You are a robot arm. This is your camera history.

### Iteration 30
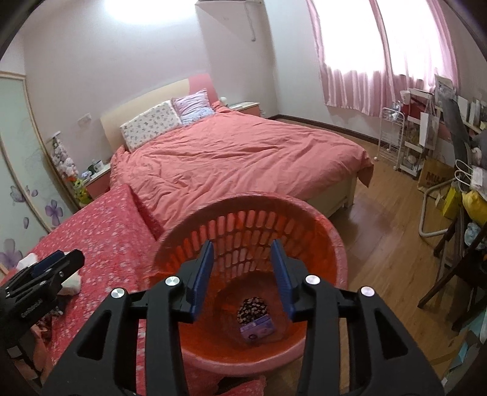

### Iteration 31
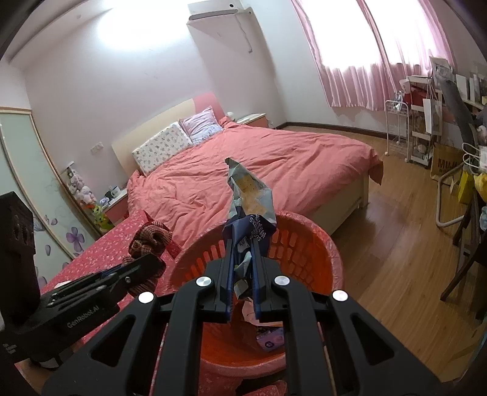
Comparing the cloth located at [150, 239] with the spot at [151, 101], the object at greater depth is the spot at [151, 101].
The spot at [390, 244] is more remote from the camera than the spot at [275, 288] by 744 mm.
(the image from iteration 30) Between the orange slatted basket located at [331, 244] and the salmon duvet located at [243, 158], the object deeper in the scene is the salmon duvet.
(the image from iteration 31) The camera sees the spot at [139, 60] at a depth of 1622 mm.
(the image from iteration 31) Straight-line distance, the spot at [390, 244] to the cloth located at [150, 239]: 1167 mm.
